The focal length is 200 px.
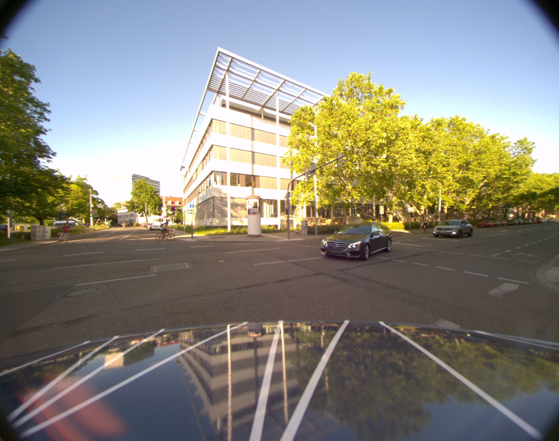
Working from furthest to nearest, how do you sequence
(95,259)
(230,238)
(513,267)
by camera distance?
(230,238) > (95,259) > (513,267)

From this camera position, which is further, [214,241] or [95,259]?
[214,241]

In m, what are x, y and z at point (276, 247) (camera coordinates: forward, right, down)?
(12.99, -0.26, 1.61)

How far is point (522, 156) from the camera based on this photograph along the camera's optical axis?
3612 centimetres

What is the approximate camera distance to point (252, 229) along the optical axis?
63.8ft

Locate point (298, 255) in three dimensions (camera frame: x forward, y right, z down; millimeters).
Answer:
(9489, 871, 1606)

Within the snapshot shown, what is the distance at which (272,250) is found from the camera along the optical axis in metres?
11.5

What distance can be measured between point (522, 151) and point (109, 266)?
58.9 metres

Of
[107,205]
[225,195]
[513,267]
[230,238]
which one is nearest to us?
[513,267]

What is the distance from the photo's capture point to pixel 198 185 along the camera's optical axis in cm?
3916

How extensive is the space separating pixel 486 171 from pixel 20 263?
2185 inches

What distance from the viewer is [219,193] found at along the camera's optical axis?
1120 inches

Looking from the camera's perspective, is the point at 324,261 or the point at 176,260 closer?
the point at 324,261

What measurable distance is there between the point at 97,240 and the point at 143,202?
70758 millimetres

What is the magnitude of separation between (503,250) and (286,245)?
1272 centimetres

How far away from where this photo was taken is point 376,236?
339 inches

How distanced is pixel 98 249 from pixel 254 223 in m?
11.6

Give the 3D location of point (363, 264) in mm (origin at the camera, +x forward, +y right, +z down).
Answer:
(7718, 3264, 1638)

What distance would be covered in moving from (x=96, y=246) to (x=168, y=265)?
11.8 metres

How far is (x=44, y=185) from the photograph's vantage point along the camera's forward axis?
20841 mm

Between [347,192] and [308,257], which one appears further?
[347,192]

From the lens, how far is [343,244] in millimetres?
7946

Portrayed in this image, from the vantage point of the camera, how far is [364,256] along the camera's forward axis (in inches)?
302
